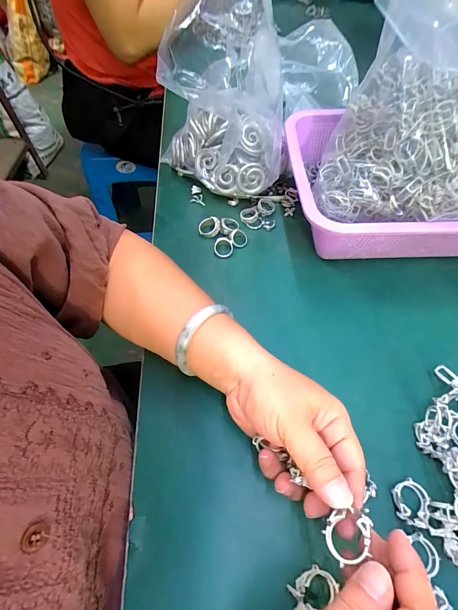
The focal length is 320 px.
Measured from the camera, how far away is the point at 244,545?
0.779 ft

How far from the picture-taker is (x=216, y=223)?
39.5cm

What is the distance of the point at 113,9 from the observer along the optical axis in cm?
54.7

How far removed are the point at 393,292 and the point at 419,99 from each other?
0.636ft

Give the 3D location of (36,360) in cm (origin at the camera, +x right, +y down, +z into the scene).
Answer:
(-11.6, 3.3, 19.0)

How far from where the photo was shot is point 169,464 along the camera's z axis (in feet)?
0.873

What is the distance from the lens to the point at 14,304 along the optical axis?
7.66 inches

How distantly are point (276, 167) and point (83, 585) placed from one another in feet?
1.399

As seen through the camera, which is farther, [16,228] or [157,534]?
[157,534]

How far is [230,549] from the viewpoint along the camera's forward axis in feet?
0.774

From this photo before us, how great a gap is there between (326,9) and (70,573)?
44.18 inches

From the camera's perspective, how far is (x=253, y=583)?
0.734ft

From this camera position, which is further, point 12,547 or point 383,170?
point 383,170

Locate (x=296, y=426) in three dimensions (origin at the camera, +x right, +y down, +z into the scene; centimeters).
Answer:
(4.3, 7.8, 20.0)

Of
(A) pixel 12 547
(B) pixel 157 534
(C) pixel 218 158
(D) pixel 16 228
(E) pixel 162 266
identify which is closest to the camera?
(A) pixel 12 547

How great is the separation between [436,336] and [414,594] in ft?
0.802

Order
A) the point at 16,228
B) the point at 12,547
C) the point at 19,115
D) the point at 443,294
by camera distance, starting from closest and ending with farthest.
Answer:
the point at 12,547 < the point at 16,228 < the point at 443,294 < the point at 19,115

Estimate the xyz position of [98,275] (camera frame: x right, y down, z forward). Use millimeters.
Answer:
(-109, -24, 262)

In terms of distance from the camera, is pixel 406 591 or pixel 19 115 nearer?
pixel 406 591

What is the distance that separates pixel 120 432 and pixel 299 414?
140 millimetres

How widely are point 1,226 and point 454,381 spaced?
1.220ft

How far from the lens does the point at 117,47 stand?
61.6cm

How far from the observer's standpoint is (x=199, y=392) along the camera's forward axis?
290 millimetres
